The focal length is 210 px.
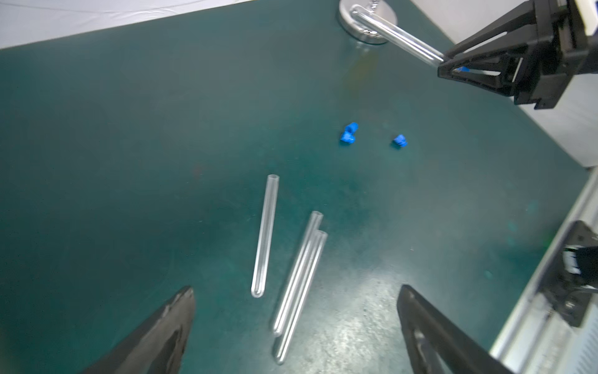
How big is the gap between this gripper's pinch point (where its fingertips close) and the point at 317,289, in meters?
0.202

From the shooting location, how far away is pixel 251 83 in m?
0.381

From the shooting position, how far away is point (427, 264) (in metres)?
0.320

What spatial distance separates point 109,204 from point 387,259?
0.383 m

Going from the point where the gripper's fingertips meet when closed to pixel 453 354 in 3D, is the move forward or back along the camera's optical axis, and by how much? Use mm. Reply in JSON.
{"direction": "back", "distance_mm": 32}

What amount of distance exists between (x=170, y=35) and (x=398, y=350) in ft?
1.931

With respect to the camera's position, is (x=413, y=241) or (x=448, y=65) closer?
(x=448, y=65)

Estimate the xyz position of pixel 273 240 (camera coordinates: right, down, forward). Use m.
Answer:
(-0.030, 0.078, 0.289)

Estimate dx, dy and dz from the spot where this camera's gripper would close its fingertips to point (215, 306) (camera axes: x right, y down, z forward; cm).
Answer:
(-9.5, 9.0, 15.3)

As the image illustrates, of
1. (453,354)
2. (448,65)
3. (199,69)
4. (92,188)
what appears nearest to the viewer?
(453,354)

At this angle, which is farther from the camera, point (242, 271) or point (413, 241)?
point (413, 241)

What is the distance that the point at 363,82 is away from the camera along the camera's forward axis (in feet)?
1.448

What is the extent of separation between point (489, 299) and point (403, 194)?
189mm

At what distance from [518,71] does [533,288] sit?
1.111ft

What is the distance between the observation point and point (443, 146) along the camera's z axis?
0.418 m

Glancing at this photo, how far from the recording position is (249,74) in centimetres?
38.7

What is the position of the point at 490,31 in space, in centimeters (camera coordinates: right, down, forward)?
(20.8, -14.8, 22.2)

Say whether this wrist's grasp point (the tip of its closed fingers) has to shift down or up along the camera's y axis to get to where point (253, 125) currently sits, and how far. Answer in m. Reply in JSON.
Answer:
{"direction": "up", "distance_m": 0.136}

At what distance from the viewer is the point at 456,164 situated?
408 millimetres

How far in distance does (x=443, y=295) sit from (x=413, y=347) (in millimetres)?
296

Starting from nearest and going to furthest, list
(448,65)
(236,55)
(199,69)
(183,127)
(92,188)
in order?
(448,65) → (92,188) → (183,127) → (199,69) → (236,55)

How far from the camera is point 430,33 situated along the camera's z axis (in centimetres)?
56.5

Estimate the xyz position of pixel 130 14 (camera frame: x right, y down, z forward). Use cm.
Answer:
(-29.0, -27.2, 36.7)

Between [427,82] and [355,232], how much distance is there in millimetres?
395

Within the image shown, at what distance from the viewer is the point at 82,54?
332mm

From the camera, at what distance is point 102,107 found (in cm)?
30.9

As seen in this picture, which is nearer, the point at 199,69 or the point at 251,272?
the point at 251,272
